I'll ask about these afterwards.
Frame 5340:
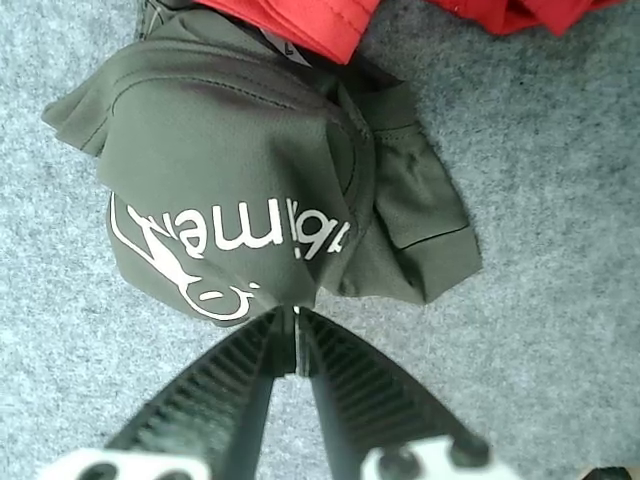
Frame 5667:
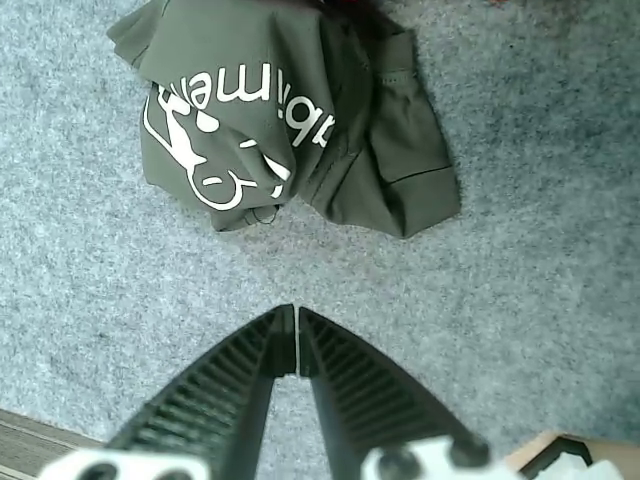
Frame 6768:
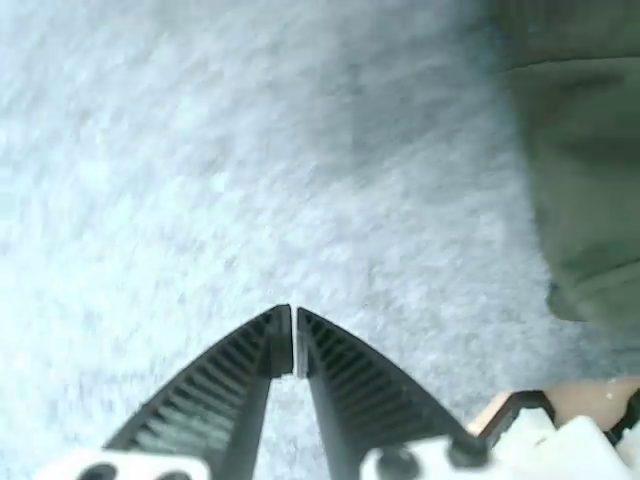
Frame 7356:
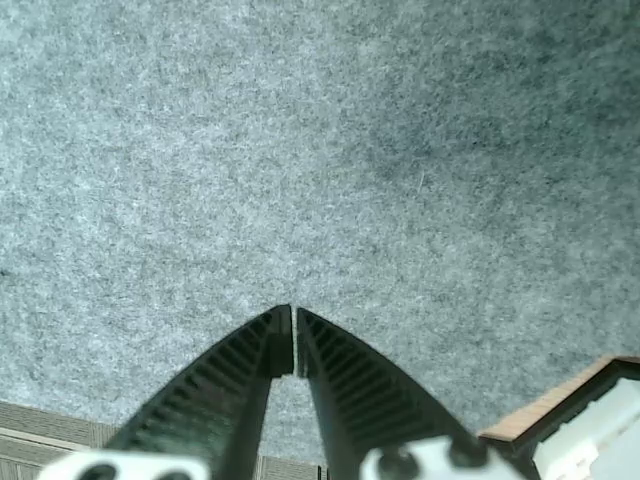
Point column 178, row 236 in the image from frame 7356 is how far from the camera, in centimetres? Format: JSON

{"result_cm": 19.8}

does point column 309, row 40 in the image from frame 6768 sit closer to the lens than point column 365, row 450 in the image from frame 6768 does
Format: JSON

{"result": false}

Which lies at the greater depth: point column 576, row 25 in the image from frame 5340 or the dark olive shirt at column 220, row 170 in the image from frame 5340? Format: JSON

{"result": "point column 576, row 25 in the image from frame 5340"}

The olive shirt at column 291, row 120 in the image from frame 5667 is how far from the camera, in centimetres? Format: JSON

{"result_cm": 17.8}

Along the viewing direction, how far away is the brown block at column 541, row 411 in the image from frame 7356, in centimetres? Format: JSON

{"result_cm": 20.3}

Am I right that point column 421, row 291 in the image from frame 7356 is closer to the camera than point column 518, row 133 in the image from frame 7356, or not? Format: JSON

{"result": false}

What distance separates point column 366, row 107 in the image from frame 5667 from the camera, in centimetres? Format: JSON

{"result_cm": 21.1}

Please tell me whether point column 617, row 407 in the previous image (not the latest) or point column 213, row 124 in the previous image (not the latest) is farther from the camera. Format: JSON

{"result": "point column 617, row 407 in the previous image (not the latest)"}

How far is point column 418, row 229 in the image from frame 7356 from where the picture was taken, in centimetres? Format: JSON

{"result_cm": 18.2}

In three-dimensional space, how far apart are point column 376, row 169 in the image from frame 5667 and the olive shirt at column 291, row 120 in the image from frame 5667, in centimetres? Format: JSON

{"result_cm": 6.3}

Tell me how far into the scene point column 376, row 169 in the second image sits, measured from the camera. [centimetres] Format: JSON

{"result_cm": 22.5}

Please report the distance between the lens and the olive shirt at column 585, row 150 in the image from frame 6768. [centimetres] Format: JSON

{"result_cm": 17.0}

